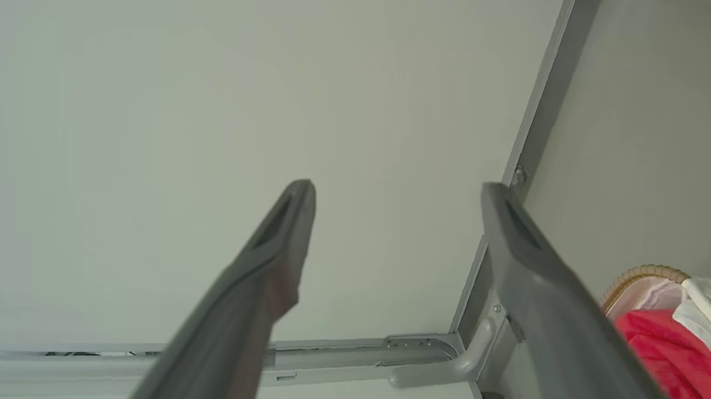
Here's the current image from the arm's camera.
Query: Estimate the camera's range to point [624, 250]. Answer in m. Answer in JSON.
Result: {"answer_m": 0.572}
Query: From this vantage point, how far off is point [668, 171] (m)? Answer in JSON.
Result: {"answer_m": 0.502}
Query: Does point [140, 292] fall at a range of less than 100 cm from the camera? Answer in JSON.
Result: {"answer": true}
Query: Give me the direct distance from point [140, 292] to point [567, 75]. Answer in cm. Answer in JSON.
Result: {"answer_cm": 86.3}
